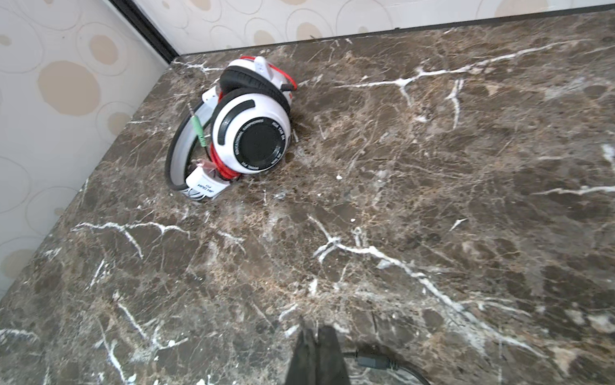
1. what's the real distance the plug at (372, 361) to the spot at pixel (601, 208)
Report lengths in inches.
The estimated distance from the spot at pixel (601, 208) to the plug at (372, 361) is 8.6 inches.
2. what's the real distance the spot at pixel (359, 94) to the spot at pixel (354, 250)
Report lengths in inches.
The estimated distance from the spot at pixel (354, 250) to the spot at pixel (359, 94) is 8.2 inches.
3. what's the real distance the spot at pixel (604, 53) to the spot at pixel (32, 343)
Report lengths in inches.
The estimated distance from the spot at pixel (32, 343) to the spot at pixel (604, 53) is 31.7 inches.
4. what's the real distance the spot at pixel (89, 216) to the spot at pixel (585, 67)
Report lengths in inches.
The estimated distance from the spot at pixel (585, 67) to the spot at pixel (89, 216) is 29.5 inches.
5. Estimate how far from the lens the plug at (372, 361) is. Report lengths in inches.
Measured from the camera, the plug at (372, 361) is 9.0 inches away.
